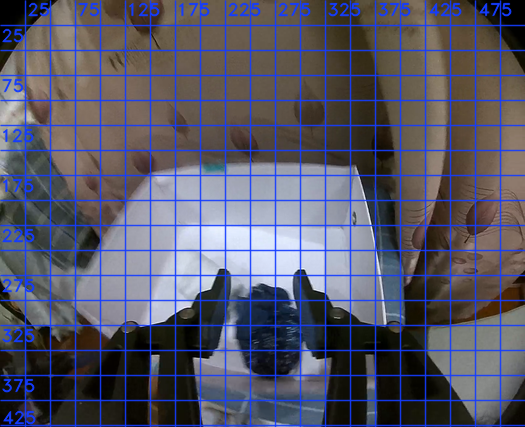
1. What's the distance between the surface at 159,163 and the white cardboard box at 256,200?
approximately 14.2 inches
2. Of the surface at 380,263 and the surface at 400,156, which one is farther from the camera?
the surface at 380,263
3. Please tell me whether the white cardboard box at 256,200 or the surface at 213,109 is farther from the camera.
the surface at 213,109
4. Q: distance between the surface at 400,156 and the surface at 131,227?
approximately 13.1 inches
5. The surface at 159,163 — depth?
approximately 19.1 inches
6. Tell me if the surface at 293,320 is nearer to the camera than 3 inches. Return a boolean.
false
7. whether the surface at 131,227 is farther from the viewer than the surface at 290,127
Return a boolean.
false
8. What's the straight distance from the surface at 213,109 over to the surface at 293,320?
approximately 15.1 inches
